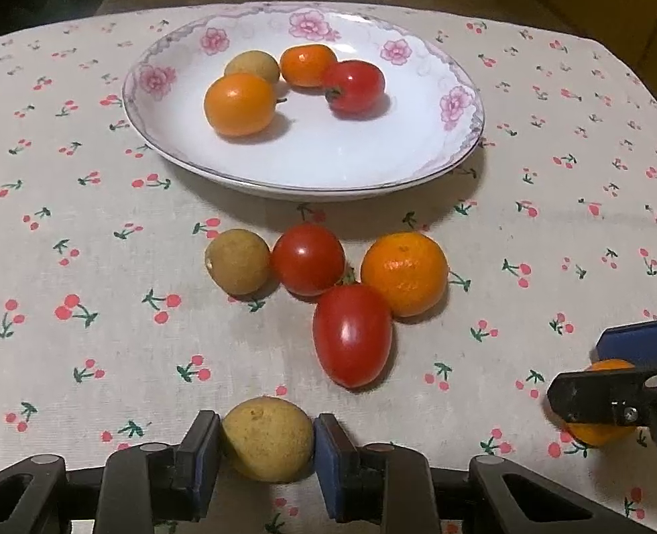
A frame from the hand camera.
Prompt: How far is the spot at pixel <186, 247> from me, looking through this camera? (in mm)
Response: 215

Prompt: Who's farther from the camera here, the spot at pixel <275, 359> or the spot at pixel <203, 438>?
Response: spot at pixel <275, 359>

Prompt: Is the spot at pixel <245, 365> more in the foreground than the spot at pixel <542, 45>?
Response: yes

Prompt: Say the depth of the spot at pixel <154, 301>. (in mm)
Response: 197

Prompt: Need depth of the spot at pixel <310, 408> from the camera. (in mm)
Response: 178

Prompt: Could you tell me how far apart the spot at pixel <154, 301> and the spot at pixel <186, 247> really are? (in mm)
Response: 31

